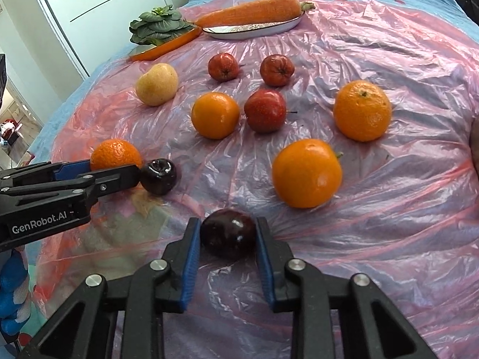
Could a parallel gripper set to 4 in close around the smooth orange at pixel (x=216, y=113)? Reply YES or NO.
YES
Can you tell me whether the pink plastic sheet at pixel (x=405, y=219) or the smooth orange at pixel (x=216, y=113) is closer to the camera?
The pink plastic sheet is the nearer one.
